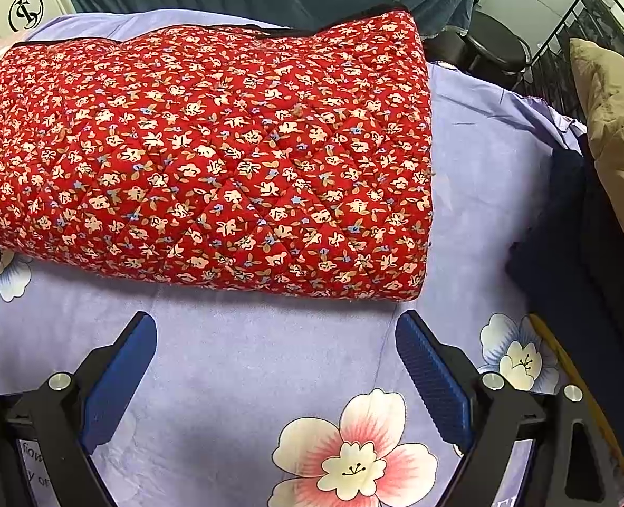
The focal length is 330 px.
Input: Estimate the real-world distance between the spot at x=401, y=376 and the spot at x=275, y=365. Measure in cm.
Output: 11.4 centimetres.
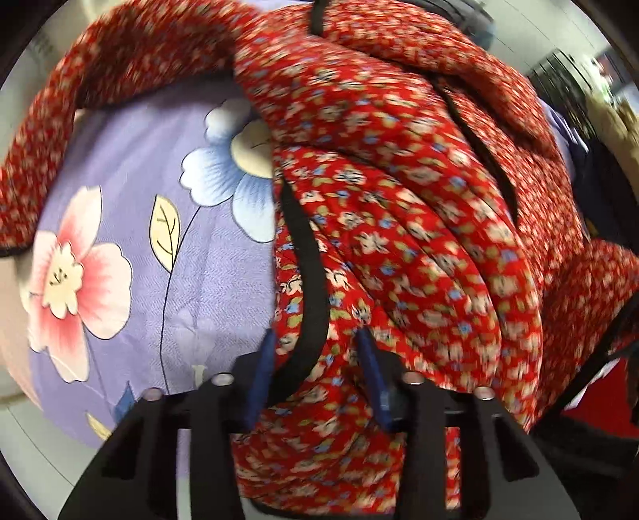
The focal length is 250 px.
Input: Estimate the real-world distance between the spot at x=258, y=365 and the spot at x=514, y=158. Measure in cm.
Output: 33.7 centimetres.
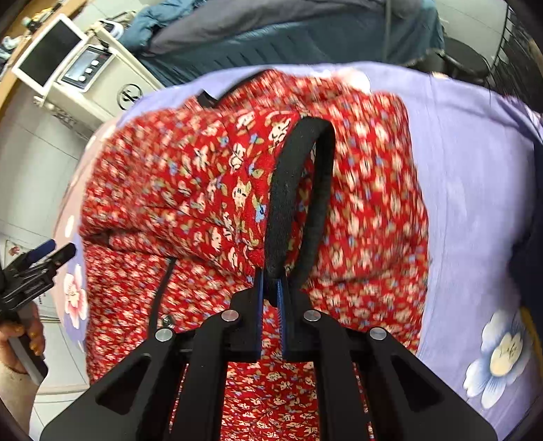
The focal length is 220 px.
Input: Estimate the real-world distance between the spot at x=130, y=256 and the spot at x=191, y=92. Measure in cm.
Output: 34.9 centimetres.
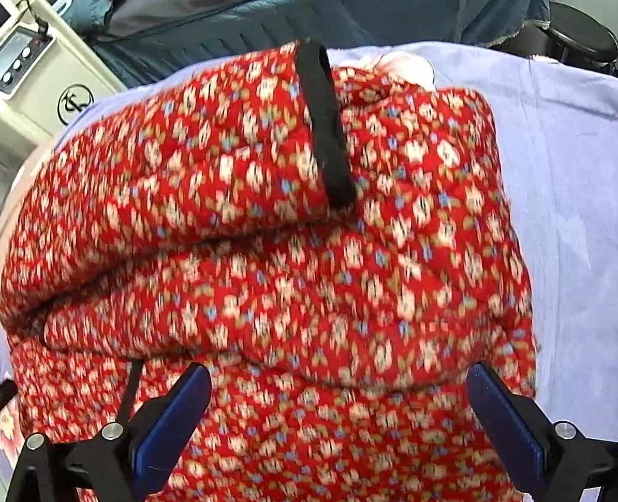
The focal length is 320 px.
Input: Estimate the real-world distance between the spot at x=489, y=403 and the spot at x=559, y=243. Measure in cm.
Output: 17.8 centimetres.
